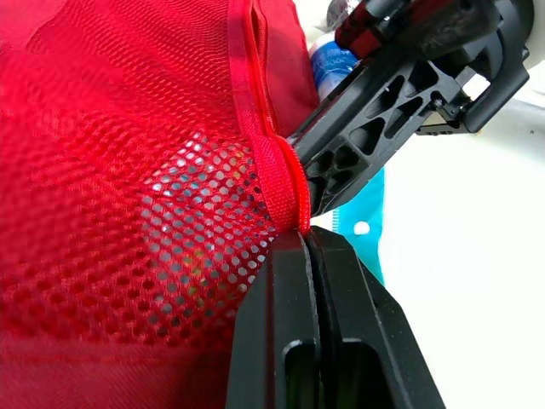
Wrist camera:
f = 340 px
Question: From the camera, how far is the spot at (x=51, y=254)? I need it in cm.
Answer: 8.6

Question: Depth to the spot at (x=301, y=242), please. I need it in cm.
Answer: 7.9

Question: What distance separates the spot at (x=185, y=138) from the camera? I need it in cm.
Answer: 12.1

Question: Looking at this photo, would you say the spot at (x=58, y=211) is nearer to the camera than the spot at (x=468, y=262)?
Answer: yes

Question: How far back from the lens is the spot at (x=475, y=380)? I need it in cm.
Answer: 14.0

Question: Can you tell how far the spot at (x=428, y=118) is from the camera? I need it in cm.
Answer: 12.8

